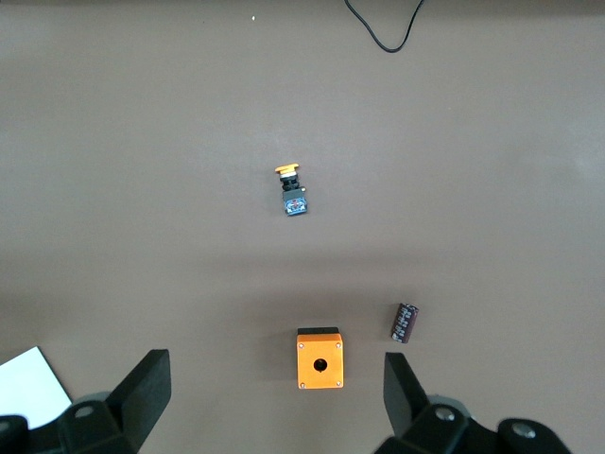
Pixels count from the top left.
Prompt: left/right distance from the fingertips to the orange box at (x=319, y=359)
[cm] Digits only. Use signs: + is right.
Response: 3.9

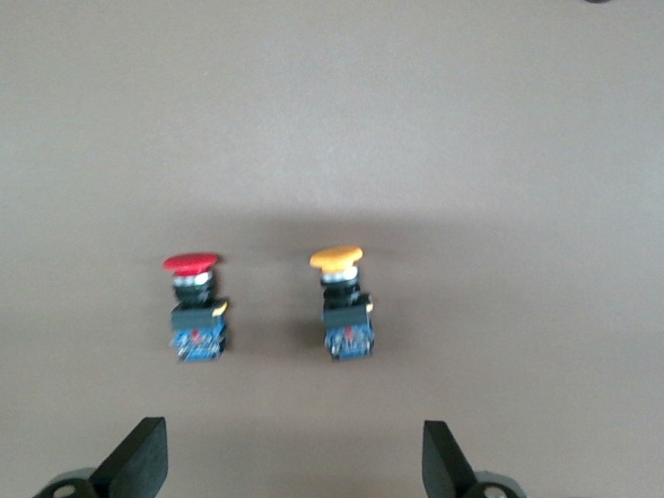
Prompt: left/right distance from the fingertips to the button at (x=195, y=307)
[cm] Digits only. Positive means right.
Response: -8.7

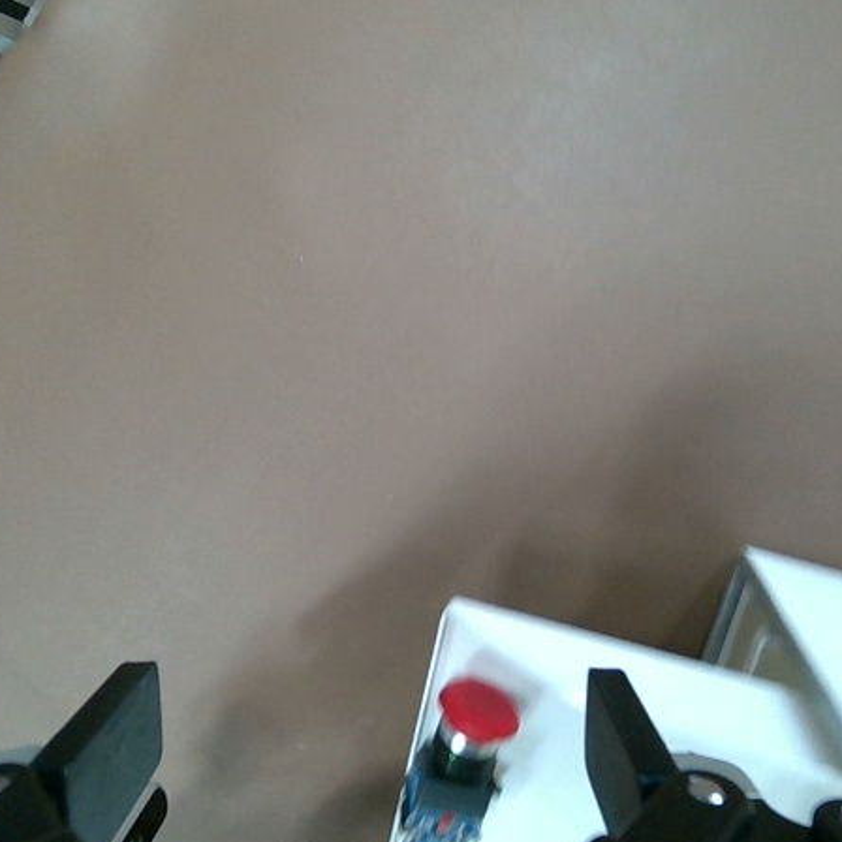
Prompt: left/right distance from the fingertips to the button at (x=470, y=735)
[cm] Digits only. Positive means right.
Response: 3.1

